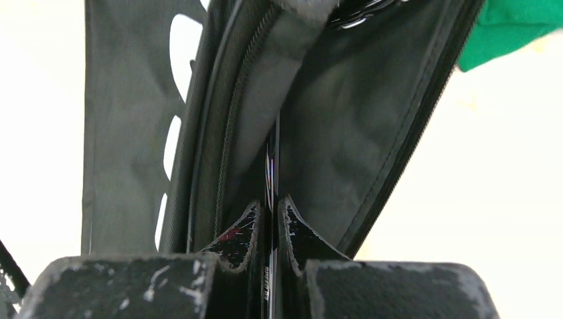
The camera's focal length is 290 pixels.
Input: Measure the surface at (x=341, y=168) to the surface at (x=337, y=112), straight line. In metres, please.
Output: 0.041 metres
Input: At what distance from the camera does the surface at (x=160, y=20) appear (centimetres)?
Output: 23.0 centimetres
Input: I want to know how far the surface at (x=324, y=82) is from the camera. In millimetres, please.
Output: 205 millimetres
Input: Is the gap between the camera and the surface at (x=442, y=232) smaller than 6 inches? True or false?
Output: false
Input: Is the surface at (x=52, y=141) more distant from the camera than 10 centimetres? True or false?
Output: true
